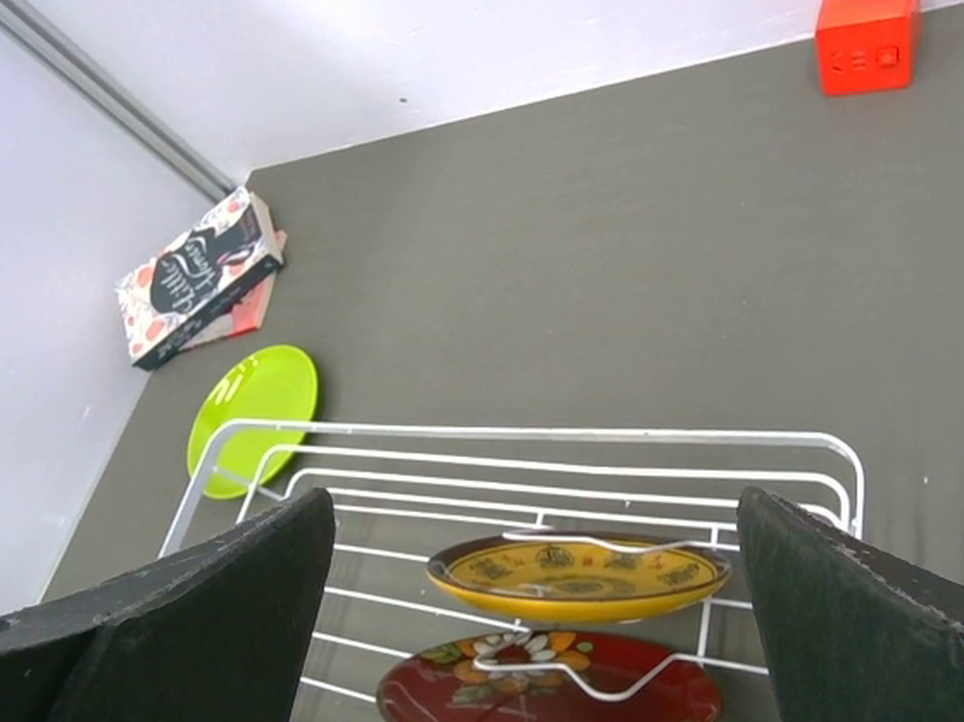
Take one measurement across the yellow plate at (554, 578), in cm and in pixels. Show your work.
Real size ≈ 13.8 cm
Opposite edges: (430, 577), (726, 577)
Size in pixels = 726 - 430 = 296 px
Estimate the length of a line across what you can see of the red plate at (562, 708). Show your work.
Real size ≈ 14.6 cm
Opposite edges: (380, 708), (719, 708)
Size in pixels = 719 - 380 = 339 px
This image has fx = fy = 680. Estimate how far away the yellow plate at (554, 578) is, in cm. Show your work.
Depth = focal length · real size / size in pixels = 680 · 13.8 / 296 = 31.7 cm
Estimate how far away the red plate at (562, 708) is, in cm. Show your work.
Depth = focal length · real size / size in pixels = 680 · 14.6 / 339 = 29.3 cm
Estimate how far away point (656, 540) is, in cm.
39.6
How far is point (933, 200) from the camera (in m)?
0.430
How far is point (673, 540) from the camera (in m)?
0.397
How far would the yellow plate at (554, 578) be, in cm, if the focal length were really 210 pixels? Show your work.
Depth = focal length · real size / size in pixels = 210 · 13.8 / 296 = 9.8 cm
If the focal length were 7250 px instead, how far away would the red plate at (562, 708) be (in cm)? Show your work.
Depth = focal length · real size / size in pixels = 7250 · 14.6 / 339 = 312.2 cm
